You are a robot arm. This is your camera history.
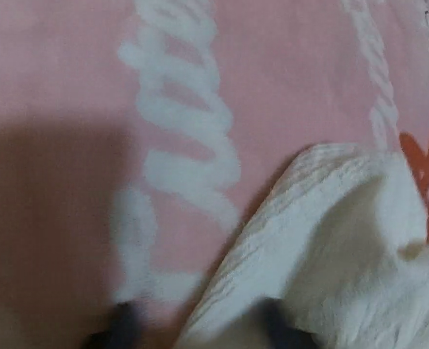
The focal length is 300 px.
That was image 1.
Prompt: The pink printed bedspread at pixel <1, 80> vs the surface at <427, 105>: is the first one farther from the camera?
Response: nope

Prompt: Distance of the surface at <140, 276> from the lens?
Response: 9.6cm or so.

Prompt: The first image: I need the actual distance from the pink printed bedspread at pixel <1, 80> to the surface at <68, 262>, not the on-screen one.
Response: Estimated: 6.8cm.

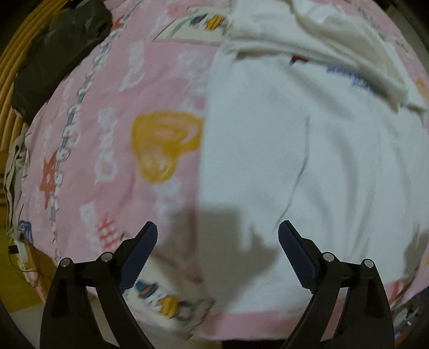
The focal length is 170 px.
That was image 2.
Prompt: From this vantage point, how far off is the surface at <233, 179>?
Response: The surface at <233, 179> sits about 20.7cm away.

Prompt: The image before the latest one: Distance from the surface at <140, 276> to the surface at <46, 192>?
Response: About 4.3cm, straight-line.

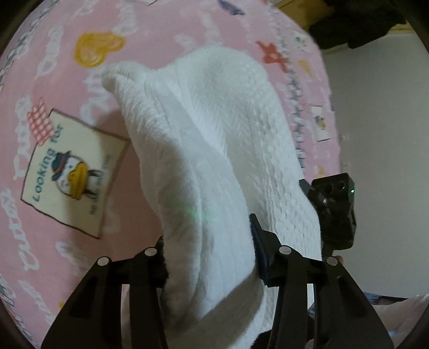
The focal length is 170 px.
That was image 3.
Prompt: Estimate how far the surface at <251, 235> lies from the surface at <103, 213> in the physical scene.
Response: Around 27.9cm.

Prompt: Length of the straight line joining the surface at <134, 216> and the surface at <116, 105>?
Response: My estimate is 22.4cm.

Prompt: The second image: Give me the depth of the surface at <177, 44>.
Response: It's 24.5cm away.

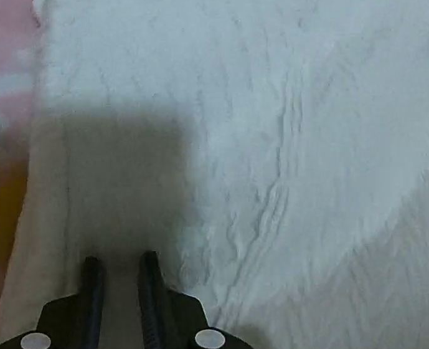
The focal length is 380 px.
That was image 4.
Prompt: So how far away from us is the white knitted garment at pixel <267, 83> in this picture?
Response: Its depth is about 13.4cm.

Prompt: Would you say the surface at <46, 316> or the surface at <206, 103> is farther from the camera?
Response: That would be the surface at <206, 103>.

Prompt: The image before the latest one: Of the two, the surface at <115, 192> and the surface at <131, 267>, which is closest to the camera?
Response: I'd say the surface at <131, 267>.

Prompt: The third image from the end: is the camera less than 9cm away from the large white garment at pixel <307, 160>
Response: nope

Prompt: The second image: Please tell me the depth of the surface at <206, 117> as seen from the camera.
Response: I'd estimate 21.9cm.

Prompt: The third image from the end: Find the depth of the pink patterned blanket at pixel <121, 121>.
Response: 24.3cm from the camera.

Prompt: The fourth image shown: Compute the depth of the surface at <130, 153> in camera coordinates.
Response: I'd say 11.4cm.

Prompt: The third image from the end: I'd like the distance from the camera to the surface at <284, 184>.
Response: The depth is 19.7cm.

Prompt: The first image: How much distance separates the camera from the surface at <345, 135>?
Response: 16.4cm.

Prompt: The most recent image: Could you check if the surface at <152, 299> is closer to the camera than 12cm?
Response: yep

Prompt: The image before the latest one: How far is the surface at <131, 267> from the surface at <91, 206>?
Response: roughly 25.4cm

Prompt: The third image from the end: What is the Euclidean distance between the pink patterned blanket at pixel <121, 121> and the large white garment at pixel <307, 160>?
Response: It's about 30.4cm.

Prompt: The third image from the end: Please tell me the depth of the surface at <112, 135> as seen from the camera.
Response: Close to 24.4cm.

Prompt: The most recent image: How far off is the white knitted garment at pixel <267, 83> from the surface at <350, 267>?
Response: I'd say 8.2cm.

